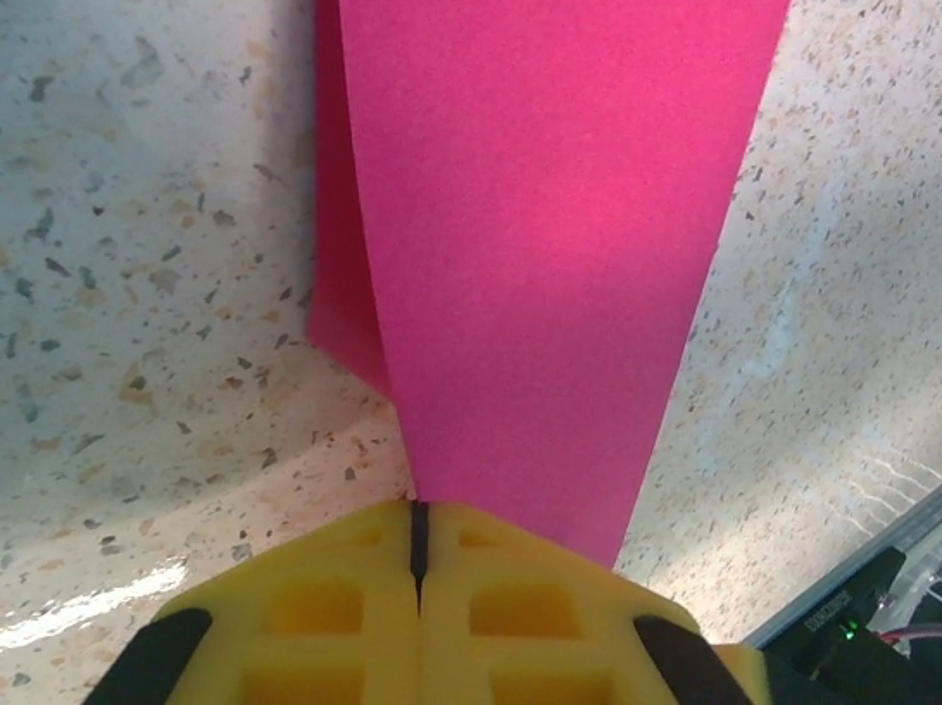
Distance from the fingertips to the pink paper located at (559, 40): 7.2 cm.
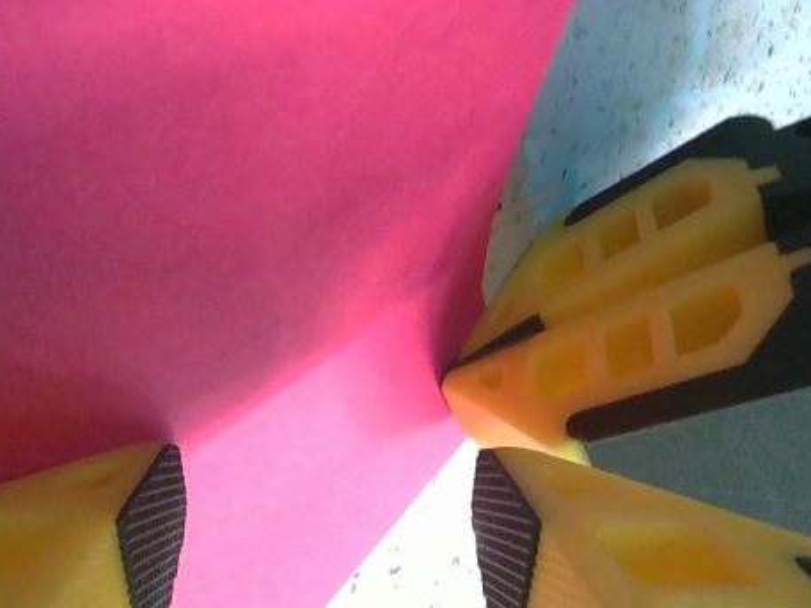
Distance from the fingertips to the pink paper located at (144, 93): 5.6 cm.
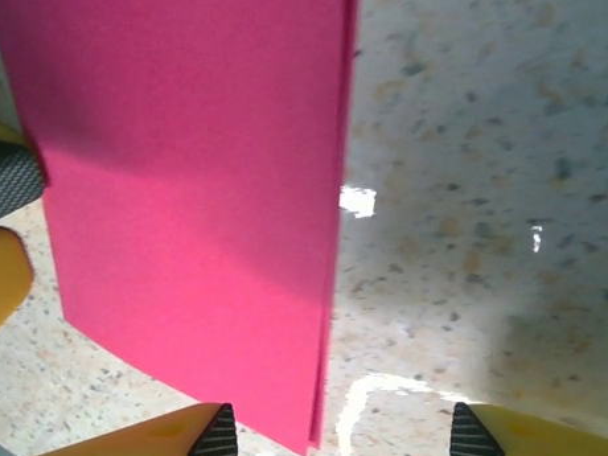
Distance from the fingertips to the pink paper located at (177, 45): 7.8 cm.
